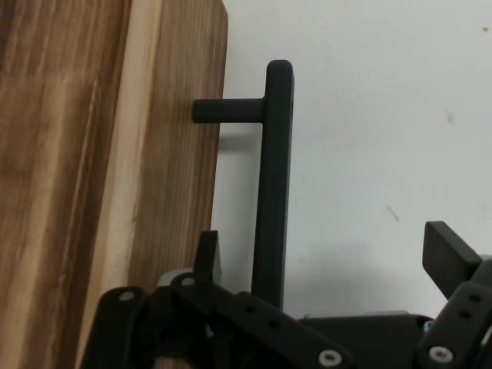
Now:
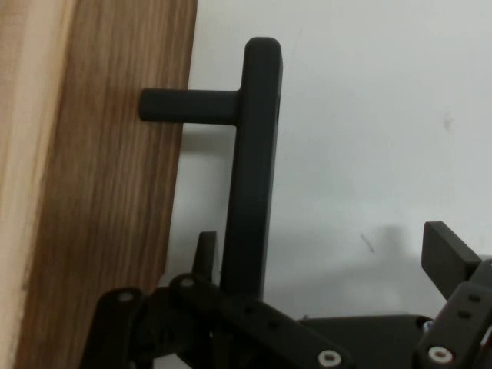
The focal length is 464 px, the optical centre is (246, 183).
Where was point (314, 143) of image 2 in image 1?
[345, 140]
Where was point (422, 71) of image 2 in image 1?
[427, 81]
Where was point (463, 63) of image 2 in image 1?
[459, 74]
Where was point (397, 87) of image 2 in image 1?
[409, 94]
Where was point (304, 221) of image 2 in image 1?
[341, 199]
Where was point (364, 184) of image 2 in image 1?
[387, 169]
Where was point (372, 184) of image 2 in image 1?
[393, 168]
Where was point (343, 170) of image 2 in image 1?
[369, 159]
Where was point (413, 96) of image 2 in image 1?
[421, 101]
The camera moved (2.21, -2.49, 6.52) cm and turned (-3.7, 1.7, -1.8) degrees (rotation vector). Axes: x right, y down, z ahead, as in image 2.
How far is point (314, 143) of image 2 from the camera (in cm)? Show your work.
In image 1: (345, 140)
Lens distortion: small
With the camera's turn undone = (345, 140) rotated by (3.7, -1.7, 1.8) degrees = (333, 113)
Parallax in y = 113 - 143 = -30 px
Pixels from centre = 113 - 183 = -70 px
Depth = (focal length * move down - pixels from centre * move ahead) / parallax = (464 * (-2.49) - (-70) * 6.52) / (-30) = (-1155.36 - (-456.4)) / (-30) = -698.96 / (-30) = 23.3 cm
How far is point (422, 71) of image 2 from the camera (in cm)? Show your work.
In image 1: (427, 81)
Lens distortion: small
With the camera's turn undone = (427, 81) rotated by (3.7, -1.7, 1.8) degrees = (418, 56)
Parallax in y = 56 - 71 = -15 px
Pixels from centre = 56 - 183 = -127 px
Depth = (focal length * move down - pixels from centre * move ahead) / parallax = (464 * (-2.49) - (-127) * 6.52) / (-15) = (-1155.36 - (-828.04)) / (-15) = -327.32 / (-15) = 21.8 cm
